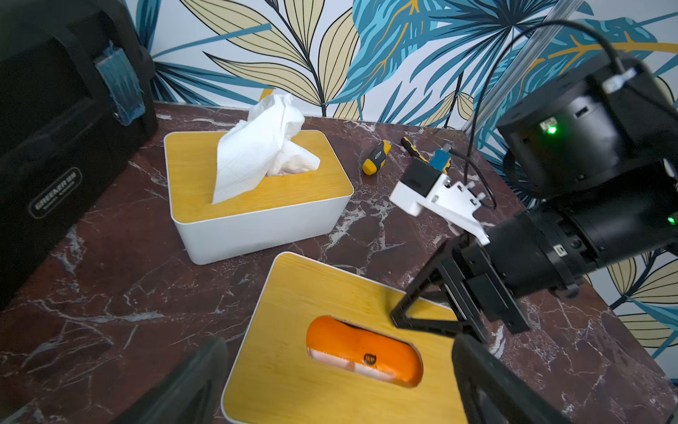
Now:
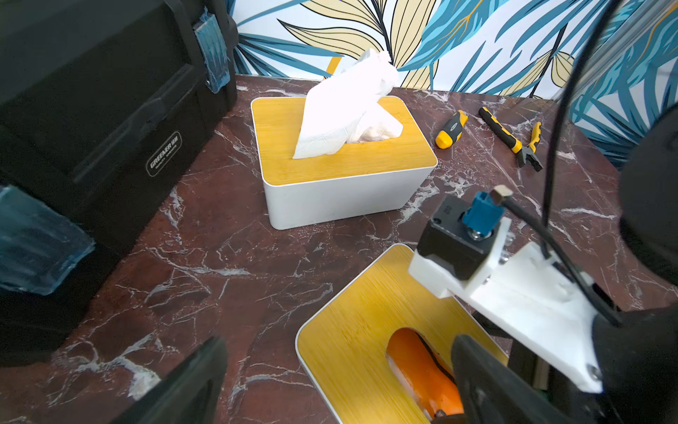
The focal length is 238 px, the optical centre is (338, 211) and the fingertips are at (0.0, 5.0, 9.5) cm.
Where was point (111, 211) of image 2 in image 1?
out of view
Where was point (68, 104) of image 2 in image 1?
out of view
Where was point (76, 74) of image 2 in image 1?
out of view
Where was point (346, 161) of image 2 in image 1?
[265, 194]
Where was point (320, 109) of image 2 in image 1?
[233, 148]
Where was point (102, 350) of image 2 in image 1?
out of view
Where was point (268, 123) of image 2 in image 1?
[181, 158]
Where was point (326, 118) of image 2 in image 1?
[239, 156]
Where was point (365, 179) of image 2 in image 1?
[285, 210]
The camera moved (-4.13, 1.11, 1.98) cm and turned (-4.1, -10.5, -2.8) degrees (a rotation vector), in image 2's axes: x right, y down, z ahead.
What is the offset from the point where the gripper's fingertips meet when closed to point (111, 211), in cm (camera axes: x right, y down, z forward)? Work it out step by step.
In image 1: out of view, so can't triangulate
Depth by eye ≈ 22.2 cm
Right of the camera = (x - centre x) × depth / focal length = (111 - 338) × 22.2 / 238 = -21.2 cm
Down from the camera = (y - centre y) × depth / focal length = (211 - 211) × 22.2 / 238 = 0.0 cm
From the fingertips = (right, down, depth) - fingertips = (-21.2, 0.0, 22.2) - (0.0, 5.0, 9.5) = (-21.2, -5.0, 12.7) cm
Between the fingers? no
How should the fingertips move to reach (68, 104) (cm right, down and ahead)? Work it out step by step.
In image 1: out of view, so can't triangulate
Depth by eye ≈ 16.9 cm
Right of the camera ≈ -19.2 cm
Down from the camera ≈ -7.1 cm
From the fingertips = (right, down, depth) - fingertips = (-19.2, -7.1, 16.9) - (0.0, 5.0, 9.5) = (-19.2, -12.1, 7.4) cm
Between the fingers? no
